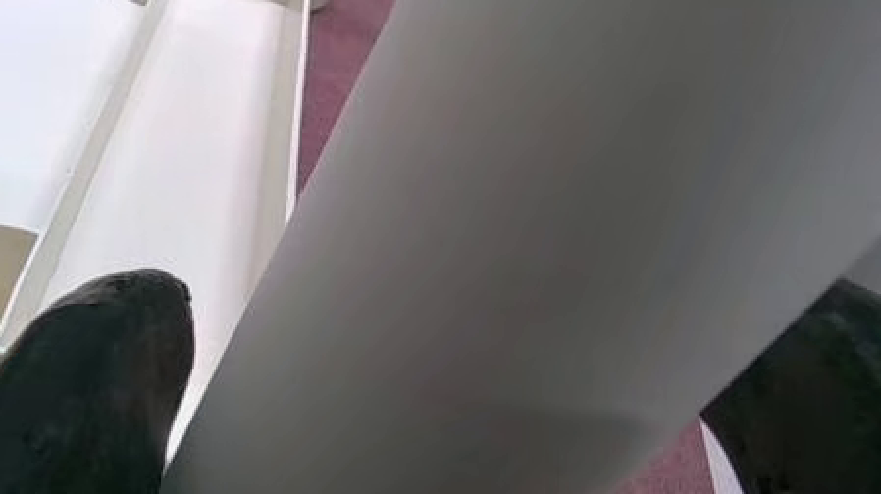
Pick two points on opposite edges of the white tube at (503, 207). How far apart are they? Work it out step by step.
Real span ~ 3.9 cm
Edge pixels: (340, 128), (772, 339)
Span in pixels = sqrt((772 - 340)**2 + (339 - 128)**2) = 481 px
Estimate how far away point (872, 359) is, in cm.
6.8
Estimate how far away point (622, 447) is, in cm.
6.4
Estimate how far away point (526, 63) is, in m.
0.06
